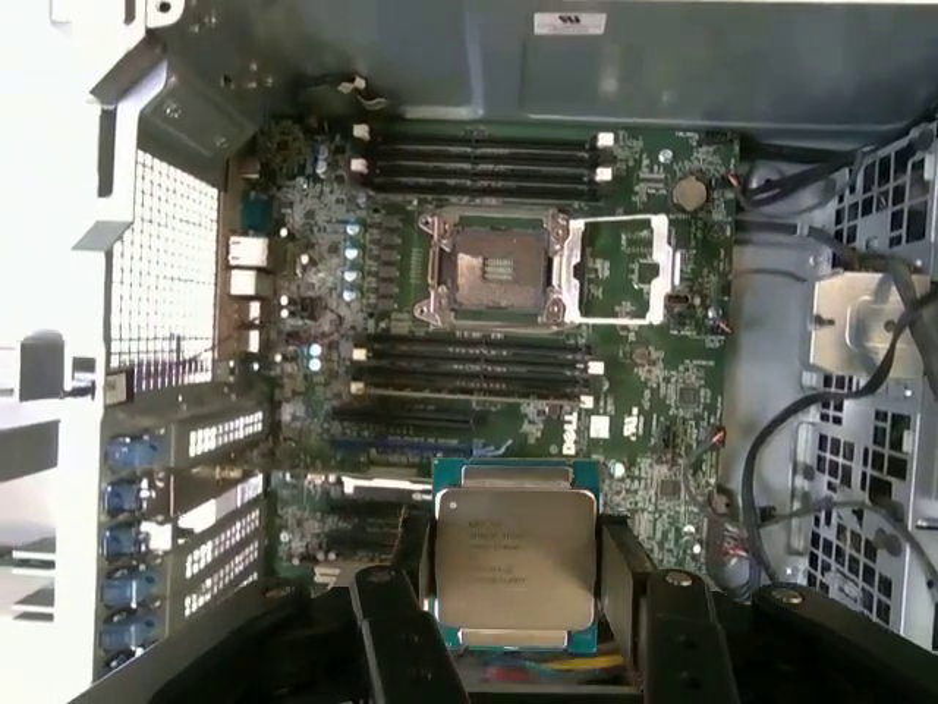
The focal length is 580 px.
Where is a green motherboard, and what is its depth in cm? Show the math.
Pixel: (500, 289)
Edge pixels: (276, 342), (723, 345)
Apparent span = sqrt((723 - 276)^2 + (345 - 342)^2) = 447 px
True span: about 28.2 cm
Depth = focal length * true span / apparent span = 580 * 28.2 / 447 = 36.6 cm
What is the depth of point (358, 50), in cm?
28.5
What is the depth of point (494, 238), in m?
0.36
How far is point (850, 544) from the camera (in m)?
0.32
